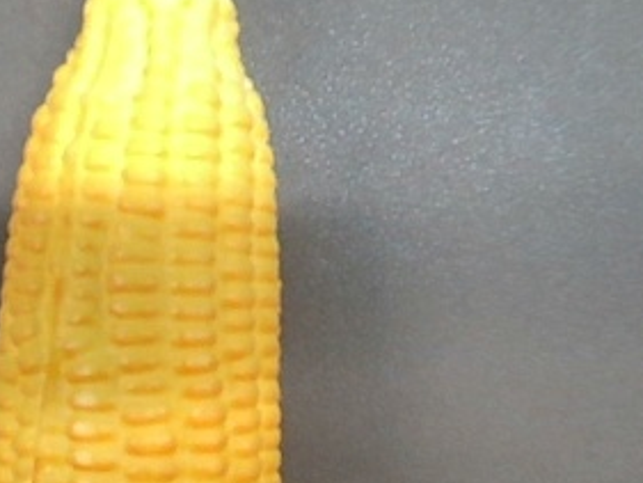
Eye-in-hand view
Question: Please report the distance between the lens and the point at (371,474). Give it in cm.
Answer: about 15.8 cm

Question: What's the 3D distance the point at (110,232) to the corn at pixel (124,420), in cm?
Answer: about 2.6 cm

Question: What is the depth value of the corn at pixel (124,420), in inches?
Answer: about 4.7 in

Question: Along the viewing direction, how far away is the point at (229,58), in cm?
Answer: about 13.2 cm

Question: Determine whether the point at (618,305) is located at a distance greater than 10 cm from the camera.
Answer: yes

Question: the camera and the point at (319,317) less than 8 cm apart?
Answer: no

